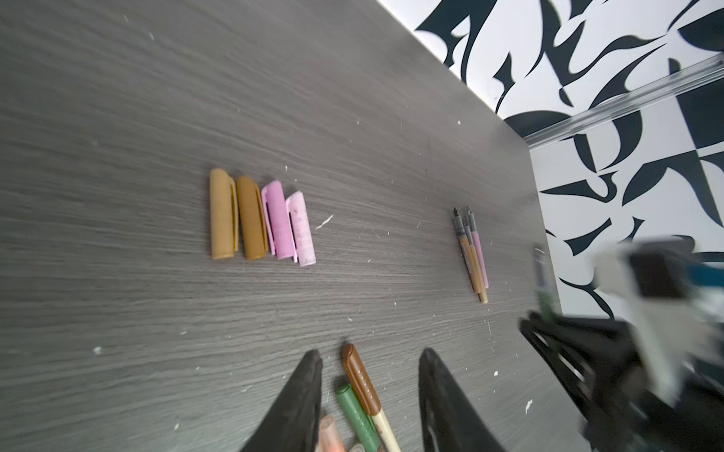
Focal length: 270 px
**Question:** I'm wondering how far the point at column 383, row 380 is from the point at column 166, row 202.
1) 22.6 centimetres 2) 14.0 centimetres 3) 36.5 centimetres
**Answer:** 1

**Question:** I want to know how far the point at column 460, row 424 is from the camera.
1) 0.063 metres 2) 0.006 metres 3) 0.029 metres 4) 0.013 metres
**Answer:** 1

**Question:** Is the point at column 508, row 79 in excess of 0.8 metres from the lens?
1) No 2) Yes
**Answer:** 1

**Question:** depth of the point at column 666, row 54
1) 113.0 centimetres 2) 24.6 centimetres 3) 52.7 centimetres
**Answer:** 3

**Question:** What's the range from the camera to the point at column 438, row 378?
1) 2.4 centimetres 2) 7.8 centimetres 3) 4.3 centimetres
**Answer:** 2

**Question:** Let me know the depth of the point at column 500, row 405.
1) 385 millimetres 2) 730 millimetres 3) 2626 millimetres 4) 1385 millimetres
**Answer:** 1

